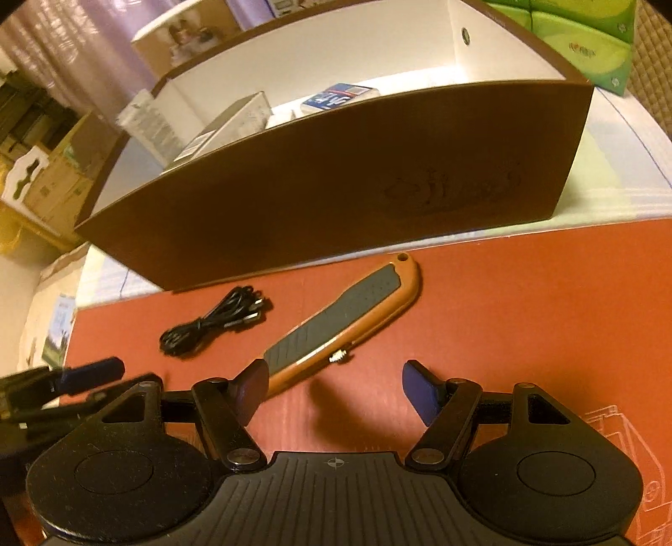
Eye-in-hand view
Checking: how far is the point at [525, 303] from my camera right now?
17.6 cm
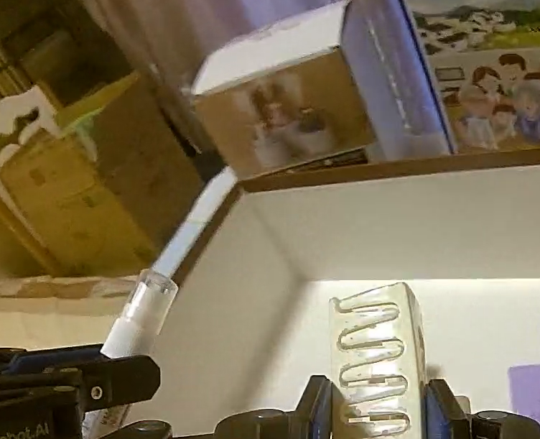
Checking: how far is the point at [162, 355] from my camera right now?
34.7 cm
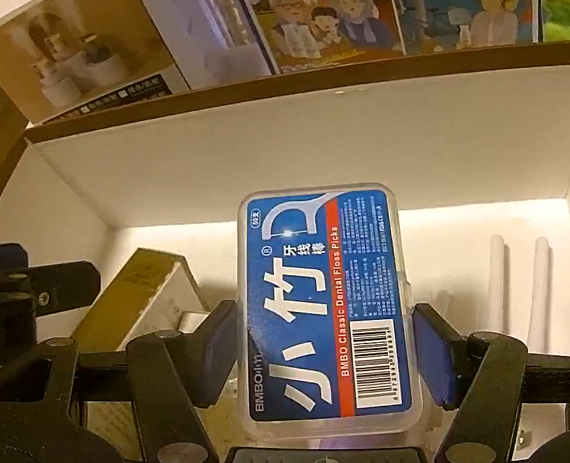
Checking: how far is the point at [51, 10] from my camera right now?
26.8 cm
